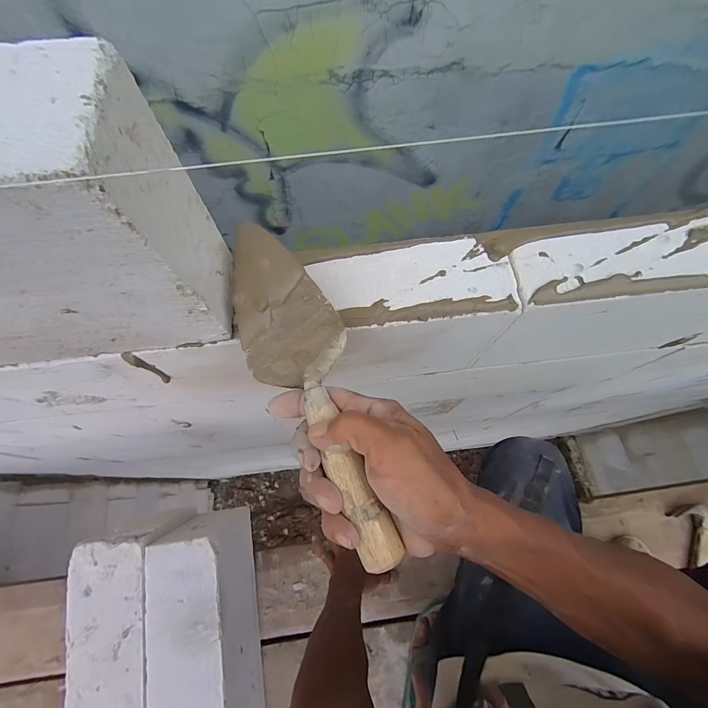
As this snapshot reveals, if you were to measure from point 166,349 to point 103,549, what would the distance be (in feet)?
1.187

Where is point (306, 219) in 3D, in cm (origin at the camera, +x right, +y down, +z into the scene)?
(-17.2, -48.7, 124.5)

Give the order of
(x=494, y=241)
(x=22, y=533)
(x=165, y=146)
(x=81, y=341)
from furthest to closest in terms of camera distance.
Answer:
(x=22, y=533) > (x=494, y=241) > (x=81, y=341) > (x=165, y=146)

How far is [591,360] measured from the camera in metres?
0.975

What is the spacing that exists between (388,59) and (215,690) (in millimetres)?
1238

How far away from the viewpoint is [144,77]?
2.560 ft

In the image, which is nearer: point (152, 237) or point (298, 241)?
point (152, 237)

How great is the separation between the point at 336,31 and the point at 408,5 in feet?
0.522

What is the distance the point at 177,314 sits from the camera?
0.917 feet

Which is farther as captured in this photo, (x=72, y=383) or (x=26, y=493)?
(x=26, y=493)

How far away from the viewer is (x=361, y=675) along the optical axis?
401 millimetres

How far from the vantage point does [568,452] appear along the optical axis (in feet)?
7.933

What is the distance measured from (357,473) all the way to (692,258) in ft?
1.355

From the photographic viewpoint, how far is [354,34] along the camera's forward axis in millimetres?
763

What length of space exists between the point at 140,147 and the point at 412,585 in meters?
0.779

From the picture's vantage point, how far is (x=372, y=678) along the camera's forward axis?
63.6 cm

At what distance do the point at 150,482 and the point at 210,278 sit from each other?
6.191ft

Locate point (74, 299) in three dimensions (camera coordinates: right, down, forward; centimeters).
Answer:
(-20.0, -3.9, 24.6)

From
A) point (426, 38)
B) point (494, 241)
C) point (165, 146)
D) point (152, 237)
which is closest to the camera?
point (152, 237)

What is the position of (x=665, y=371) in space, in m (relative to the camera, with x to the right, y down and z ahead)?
(0.867, 0.048, 0.959)

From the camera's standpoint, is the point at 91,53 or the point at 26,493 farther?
the point at 26,493

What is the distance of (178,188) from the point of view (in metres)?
0.253

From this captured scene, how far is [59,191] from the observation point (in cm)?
16.1
